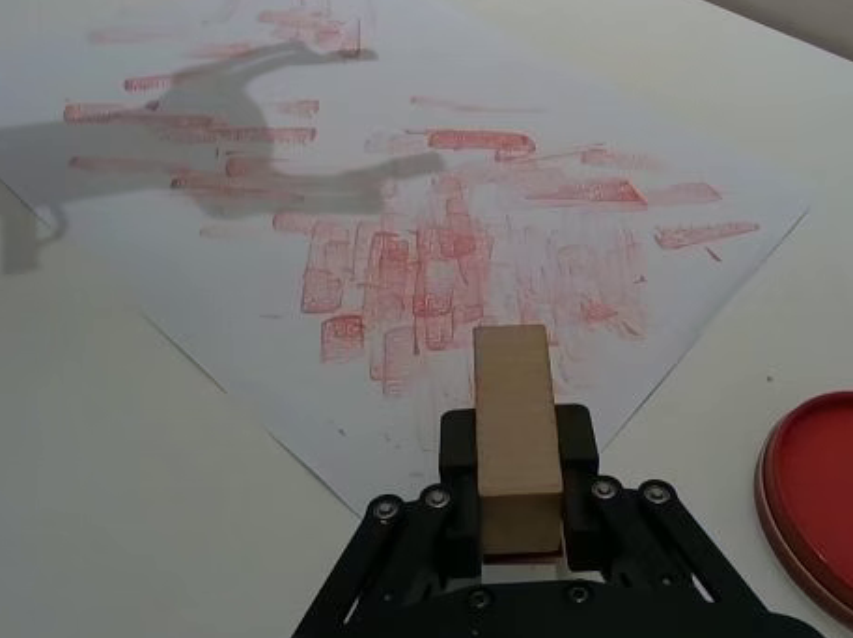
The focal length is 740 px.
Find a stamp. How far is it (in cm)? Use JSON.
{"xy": [516, 396], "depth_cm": 16.1}
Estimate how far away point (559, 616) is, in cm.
10.5
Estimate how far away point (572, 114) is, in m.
0.311
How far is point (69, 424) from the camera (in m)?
0.187
